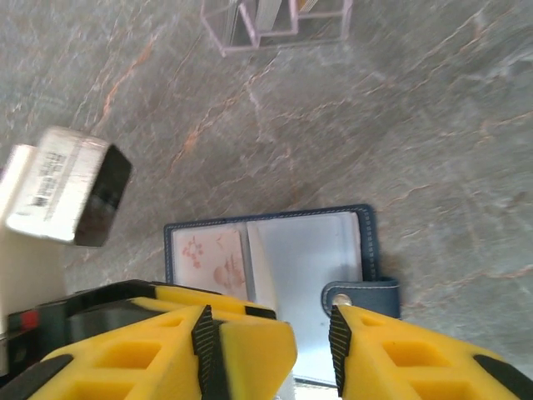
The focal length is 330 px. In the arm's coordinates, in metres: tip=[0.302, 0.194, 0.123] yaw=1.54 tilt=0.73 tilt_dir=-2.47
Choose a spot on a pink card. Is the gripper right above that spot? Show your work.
Pink card: at (210, 253)
Spot straight below the gripper: (364, 271)
Error right in the image ≈ -0.107 m
Error up in the image ≈ 0.006 m
Image right, in the arm's axes = (cos(yaw), sin(yaw)) = (cos(1.54), sin(1.54)) = (0.031, 1.000)
Image up, in the arm's axes = (-sin(yaw), cos(yaw)) = (-1.000, 0.031)
Move = error right × image right + error up × image up = -0.107 × (0.031, 1.000) + 0.006 × (-1.000, 0.031) = (-0.009, -0.107) m
Goal = tip + move = (0.302, 0.194) + (-0.009, -0.107) = (0.293, 0.087) m
Distance to move = √((-0.009)² + (-0.107)²) = 0.107 m
Lined up (within 0.02 m)? 0.107 ≥ 0.02, so no
